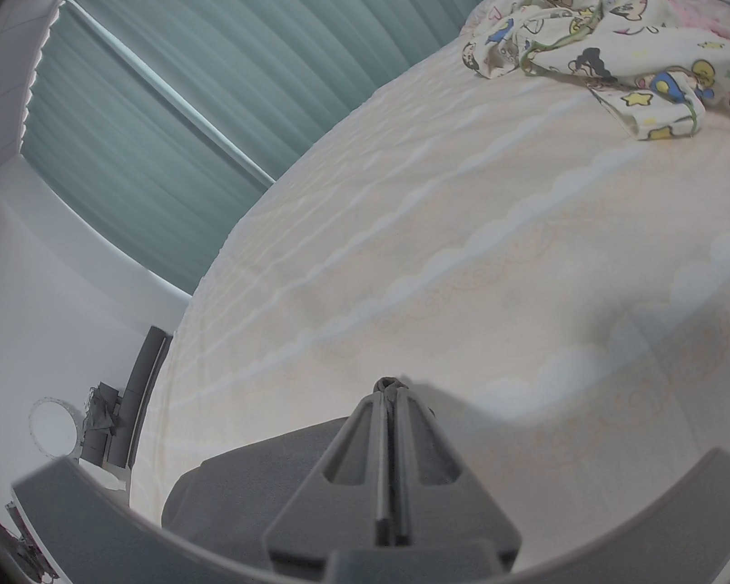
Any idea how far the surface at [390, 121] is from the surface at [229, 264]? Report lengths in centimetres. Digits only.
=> 55.3
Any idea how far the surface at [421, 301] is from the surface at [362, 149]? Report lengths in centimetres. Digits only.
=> 34.0
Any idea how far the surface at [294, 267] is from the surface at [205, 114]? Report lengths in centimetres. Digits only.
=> 148.7
